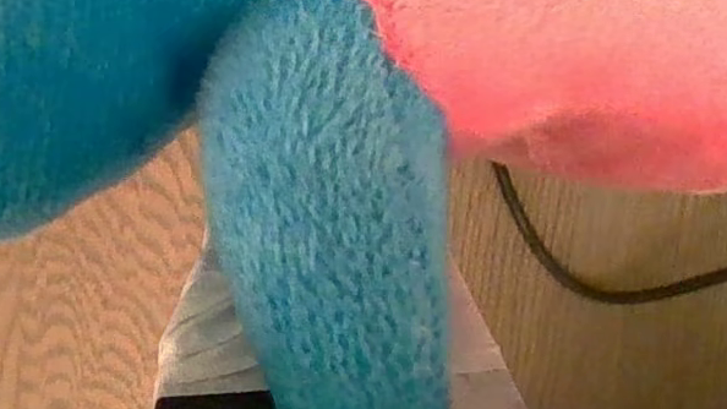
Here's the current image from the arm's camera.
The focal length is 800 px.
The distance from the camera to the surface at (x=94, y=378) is 55.9 centimeters.
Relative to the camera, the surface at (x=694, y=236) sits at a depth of 58.4 centimeters.
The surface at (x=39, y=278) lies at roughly 54.5 centimeters from the camera.
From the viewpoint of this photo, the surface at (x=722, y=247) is 58.7 centimeters away.
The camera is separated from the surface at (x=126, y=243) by 54.8 centimeters.
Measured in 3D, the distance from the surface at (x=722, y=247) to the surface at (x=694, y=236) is 2.1 centimeters.
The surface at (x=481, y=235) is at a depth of 56.9 centimeters.
